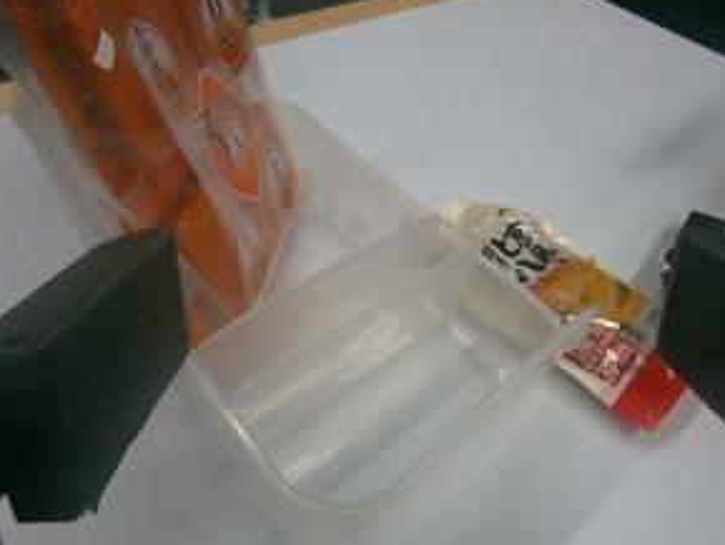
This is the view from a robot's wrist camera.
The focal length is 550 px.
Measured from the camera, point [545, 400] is 0.27 m away.
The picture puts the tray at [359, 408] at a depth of 0.25 m.
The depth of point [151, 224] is 0.19 m.
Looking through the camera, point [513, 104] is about 0.45 m away.
